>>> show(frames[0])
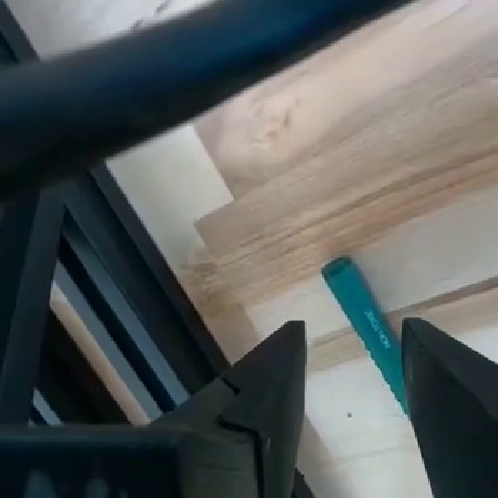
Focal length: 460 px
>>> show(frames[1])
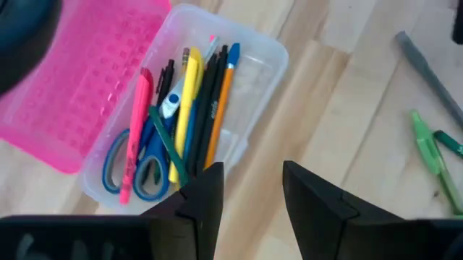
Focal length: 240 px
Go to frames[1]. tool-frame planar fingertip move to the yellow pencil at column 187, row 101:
2 inches left and 0 inches up
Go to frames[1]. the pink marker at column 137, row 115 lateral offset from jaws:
4 inches left
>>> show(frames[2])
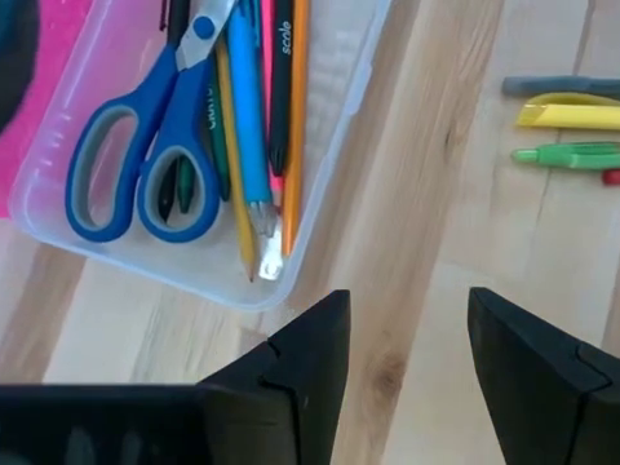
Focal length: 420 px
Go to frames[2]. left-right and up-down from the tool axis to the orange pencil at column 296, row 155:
2 inches left and 1 inch up
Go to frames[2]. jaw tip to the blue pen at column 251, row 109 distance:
6 inches
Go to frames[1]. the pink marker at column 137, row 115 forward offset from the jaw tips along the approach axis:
5 inches
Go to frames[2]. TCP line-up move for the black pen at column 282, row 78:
2 inches left and 2 inches up
